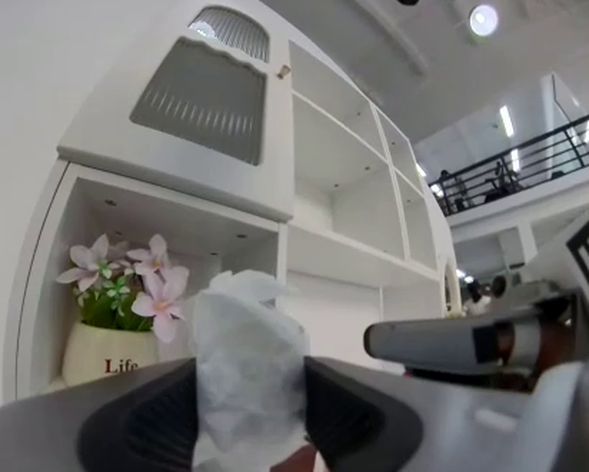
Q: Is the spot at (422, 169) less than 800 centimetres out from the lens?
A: yes
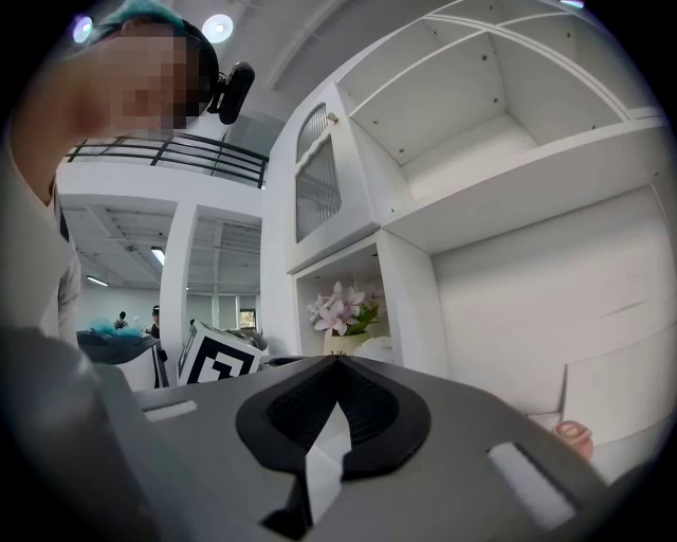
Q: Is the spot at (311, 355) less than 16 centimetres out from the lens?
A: no
